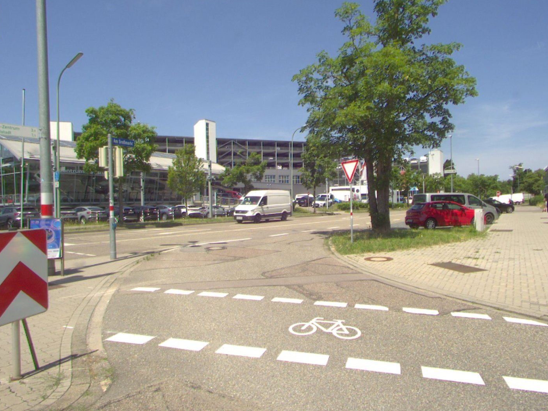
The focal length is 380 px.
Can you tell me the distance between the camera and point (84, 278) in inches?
323

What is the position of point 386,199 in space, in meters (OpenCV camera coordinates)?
(4.56, -0.24, 15.65)

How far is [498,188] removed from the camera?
69122mm

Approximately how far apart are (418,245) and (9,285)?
11160 millimetres

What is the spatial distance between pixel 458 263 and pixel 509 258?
1582 mm

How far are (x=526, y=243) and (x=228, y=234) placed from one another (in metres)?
12.8

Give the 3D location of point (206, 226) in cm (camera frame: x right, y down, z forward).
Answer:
(-470, 140, 2664)

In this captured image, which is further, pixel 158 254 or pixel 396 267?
pixel 158 254

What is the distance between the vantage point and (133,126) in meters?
24.5

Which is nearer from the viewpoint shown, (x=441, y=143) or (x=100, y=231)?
(x=441, y=143)

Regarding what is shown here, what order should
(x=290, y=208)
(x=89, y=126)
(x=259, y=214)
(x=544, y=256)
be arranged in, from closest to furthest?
1. (x=544, y=256)
2. (x=89, y=126)
3. (x=259, y=214)
4. (x=290, y=208)

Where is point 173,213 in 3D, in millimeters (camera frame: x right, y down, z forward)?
(-9854, 704, 37577)

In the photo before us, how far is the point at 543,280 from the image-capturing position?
7.48 meters

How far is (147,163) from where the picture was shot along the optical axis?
27.5 metres

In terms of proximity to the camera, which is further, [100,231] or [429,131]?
[100,231]

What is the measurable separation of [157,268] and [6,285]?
119 inches

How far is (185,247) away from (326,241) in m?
5.50

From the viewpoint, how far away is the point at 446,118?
1557 centimetres

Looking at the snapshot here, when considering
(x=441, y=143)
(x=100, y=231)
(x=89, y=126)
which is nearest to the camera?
(x=441, y=143)

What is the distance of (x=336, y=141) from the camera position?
1733cm

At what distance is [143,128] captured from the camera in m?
24.5

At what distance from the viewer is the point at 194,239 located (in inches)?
684

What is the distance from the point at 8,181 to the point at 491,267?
6068 cm
